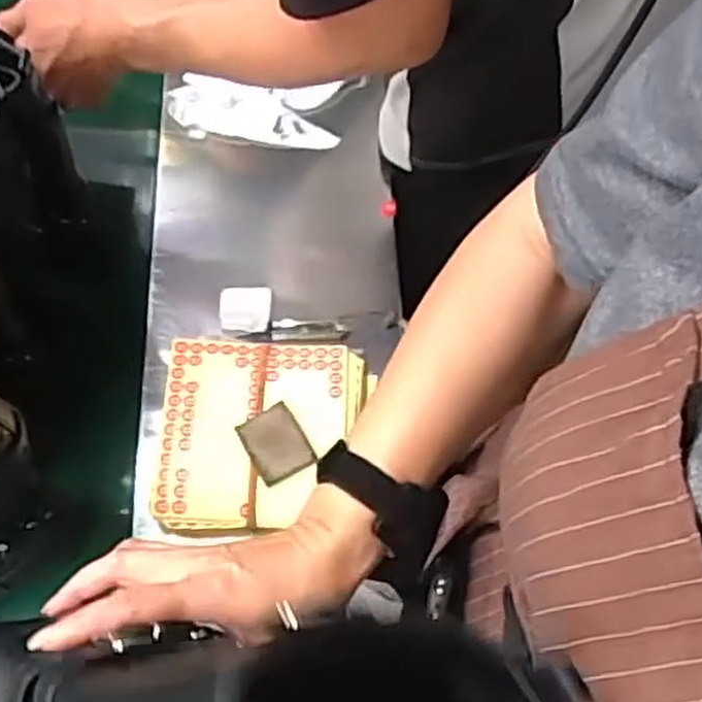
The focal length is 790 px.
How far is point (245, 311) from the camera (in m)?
0.749
